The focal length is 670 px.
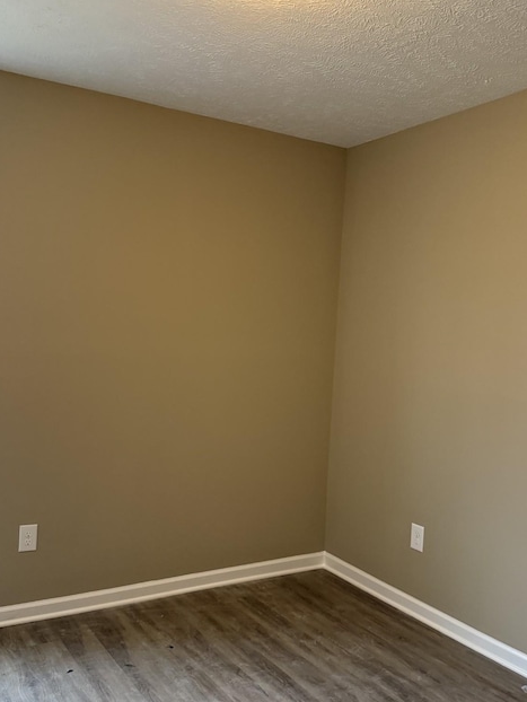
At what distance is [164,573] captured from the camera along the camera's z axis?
3.34 metres

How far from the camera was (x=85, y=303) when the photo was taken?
307 centimetres

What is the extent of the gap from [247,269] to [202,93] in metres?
0.89

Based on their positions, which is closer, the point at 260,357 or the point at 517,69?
the point at 517,69

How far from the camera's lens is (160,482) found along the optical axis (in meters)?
3.32

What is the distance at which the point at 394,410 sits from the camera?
3.45 m

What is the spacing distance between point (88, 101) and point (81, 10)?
32.1 inches

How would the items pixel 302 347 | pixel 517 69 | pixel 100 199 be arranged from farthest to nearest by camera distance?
pixel 302 347 > pixel 100 199 > pixel 517 69

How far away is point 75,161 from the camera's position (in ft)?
9.96

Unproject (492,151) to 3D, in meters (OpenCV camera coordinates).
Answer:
(0.99, -0.86, 2.96)

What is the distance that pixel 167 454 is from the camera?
3332 mm

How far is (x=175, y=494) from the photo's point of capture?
11.0ft

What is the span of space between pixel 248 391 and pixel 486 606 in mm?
1567

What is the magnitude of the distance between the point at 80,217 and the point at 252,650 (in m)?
2.07

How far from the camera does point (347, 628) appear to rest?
3083 mm

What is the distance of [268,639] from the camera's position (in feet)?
9.60

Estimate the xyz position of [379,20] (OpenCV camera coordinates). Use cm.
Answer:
(38, -107, 225)

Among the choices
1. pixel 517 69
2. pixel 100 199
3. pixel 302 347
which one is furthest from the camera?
pixel 302 347

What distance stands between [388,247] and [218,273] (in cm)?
90

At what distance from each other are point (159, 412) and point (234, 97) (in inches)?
59.1

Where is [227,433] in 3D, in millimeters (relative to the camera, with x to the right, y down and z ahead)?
(-192, 442, 3510)

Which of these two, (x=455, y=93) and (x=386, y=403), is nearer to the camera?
(x=455, y=93)

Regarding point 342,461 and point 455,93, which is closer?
point 455,93
